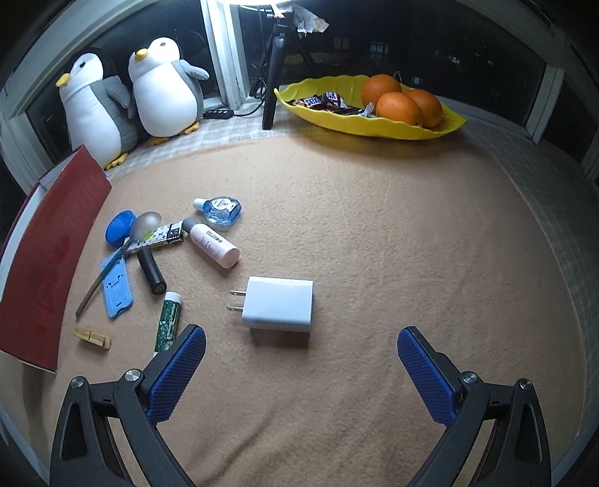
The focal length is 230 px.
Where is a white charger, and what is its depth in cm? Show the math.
Pixel: (275, 303)
Edges: (268, 329), (272, 278)
Span in the image = √((272 − 268)² + (329 − 278)²) = 51 px
Real span ≈ 3.5 cm
Depth = focal length × real span / span in the image = 230 × 3.5 / 51 = 15.8 cm
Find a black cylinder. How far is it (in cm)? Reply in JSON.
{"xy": [150, 269], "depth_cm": 18.0}
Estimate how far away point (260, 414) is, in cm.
13.3
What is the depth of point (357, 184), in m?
0.238
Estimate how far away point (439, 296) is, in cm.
16.9
